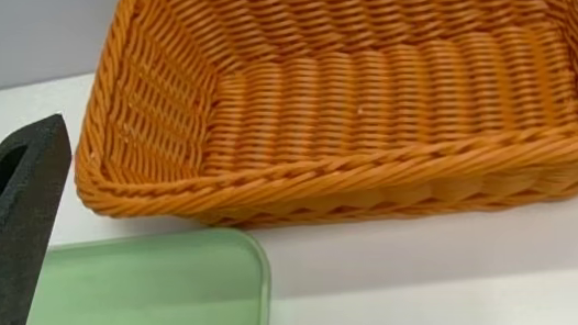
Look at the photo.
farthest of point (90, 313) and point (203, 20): Point (203, 20).
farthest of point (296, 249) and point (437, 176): Point (296, 249).
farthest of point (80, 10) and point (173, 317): Point (80, 10).
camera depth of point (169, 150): 0.428 m.
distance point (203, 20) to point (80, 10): 0.097 m.
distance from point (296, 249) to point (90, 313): 0.125 m.
